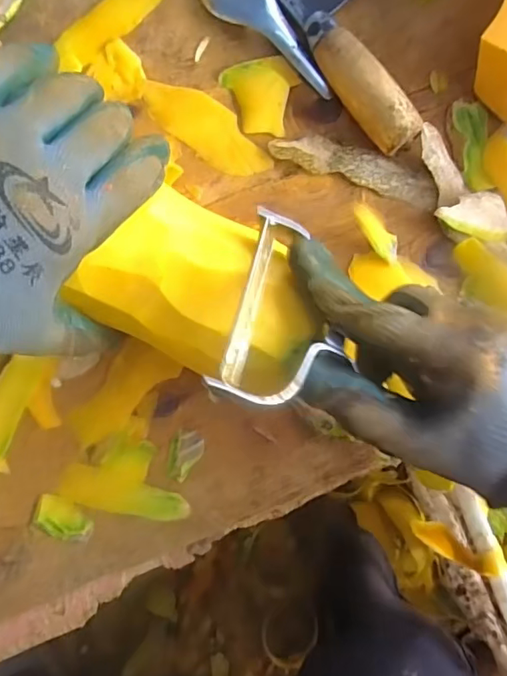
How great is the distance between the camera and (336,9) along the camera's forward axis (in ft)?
1.086

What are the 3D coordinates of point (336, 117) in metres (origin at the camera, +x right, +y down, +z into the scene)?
(0.055, -0.146, 0.342)

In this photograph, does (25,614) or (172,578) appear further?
(172,578)

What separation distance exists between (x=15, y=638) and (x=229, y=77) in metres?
0.386

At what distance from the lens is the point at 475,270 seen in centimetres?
33.2

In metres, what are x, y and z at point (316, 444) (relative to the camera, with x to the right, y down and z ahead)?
(0.040, 0.068, 0.335)

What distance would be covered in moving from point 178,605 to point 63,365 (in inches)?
18.19

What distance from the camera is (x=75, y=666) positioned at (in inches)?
25.94

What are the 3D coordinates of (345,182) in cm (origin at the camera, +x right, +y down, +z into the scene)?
(5.9, -10.1, 33.7)

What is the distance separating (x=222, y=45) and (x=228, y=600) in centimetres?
60.4

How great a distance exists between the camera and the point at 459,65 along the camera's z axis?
33.2 centimetres

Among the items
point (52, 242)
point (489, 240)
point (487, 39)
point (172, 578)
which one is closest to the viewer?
point (52, 242)

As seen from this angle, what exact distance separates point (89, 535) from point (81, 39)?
32.2cm

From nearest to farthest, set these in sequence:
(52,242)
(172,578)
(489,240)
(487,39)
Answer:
1. (52,242)
2. (487,39)
3. (489,240)
4. (172,578)

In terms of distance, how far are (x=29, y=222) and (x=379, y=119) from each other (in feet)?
0.705

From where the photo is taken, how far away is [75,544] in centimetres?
33.7

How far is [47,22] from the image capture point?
33.7 cm

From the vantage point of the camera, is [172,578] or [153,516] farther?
[172,578]

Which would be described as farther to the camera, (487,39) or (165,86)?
(165,86)

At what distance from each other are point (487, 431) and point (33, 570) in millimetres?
286

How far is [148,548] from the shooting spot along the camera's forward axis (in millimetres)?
339

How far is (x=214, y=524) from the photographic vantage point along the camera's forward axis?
338mm

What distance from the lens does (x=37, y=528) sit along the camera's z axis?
33.5 cm
